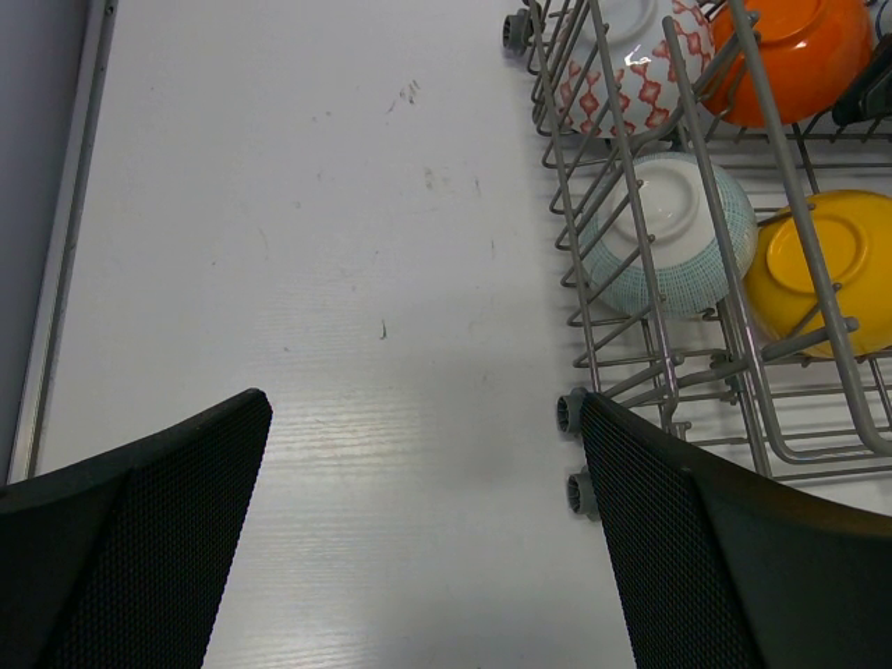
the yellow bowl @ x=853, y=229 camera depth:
31.7 centimeters
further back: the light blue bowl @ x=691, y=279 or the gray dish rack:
the gray dish rack
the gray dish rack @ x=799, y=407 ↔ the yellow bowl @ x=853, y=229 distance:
14.4 centimeters
